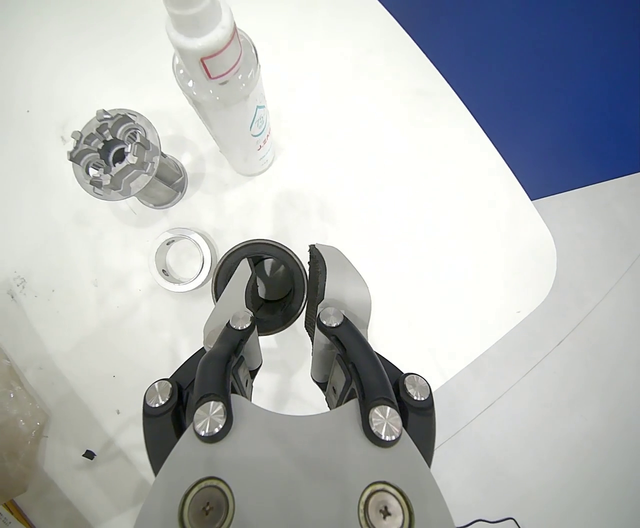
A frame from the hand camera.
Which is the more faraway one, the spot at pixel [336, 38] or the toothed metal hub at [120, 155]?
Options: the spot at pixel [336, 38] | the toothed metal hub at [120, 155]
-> the spot at pixel [336, 38]
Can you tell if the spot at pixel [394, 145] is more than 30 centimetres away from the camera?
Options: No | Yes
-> No
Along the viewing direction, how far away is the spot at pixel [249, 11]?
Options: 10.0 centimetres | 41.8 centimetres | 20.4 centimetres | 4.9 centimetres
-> 20.4 centimetres
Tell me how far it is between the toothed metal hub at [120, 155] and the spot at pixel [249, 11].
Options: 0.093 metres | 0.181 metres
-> 0.181 metres
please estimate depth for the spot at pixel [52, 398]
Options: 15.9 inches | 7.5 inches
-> 7.5 inches
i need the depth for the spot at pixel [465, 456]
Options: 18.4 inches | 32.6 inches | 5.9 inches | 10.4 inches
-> 32.6 inches
